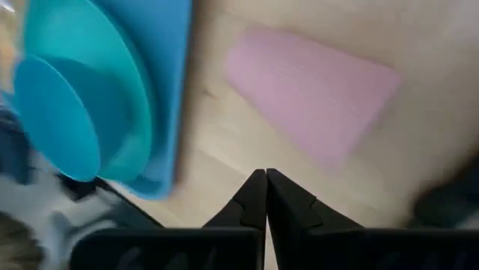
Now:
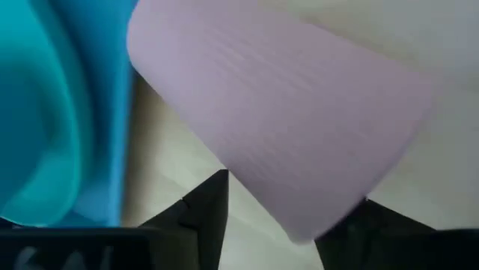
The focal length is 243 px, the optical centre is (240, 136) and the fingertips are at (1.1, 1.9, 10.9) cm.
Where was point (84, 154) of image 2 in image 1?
[153, 135]
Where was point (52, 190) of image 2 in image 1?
[128, 159]
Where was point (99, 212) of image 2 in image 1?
[157, 175]
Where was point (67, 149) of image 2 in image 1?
[141, 131]
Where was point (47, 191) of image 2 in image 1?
[124, 160]
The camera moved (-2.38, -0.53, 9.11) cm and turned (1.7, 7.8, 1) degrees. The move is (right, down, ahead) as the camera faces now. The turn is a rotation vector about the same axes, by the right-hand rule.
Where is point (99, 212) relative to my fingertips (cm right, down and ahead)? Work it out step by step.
In image 1: (157, 175)
Lens distortion: small
Corrected for the turn = (157, 175) rotated by (-1.7, -7.8, -1) degrees = (118, 187)
Parallax in y = 187 − 212 = -25 px
Pixels from centre = 187 − 136 = 51 px
Depth = (focal length × move down − pixels from centre × move ahead) ÷ parallax = (243 × (-0.53) − 51 × 9.11) ÷ (-25) = (-128.79 − 464.61) ÷ (-25) = -593.4 ÷ (-25) = 23.7 cm
Right of the camera = (x − centre x) × depth ÷ focal length = (99 − 240) × 23.7 ÷ 243 = -13.8 cm
Down from the camera = (y − centre y) × depth ÷ focal length = (212 − 136) × 23.7 ÷ 243 = 7.4 cm
From the fingertips = (right, down, depth) − fingertips = (-13.8, 7.4, 23.7) − (1.1, 1.9, 10.9) = (-14.9, 5.5, 12.8) cm
Between the fingers? no
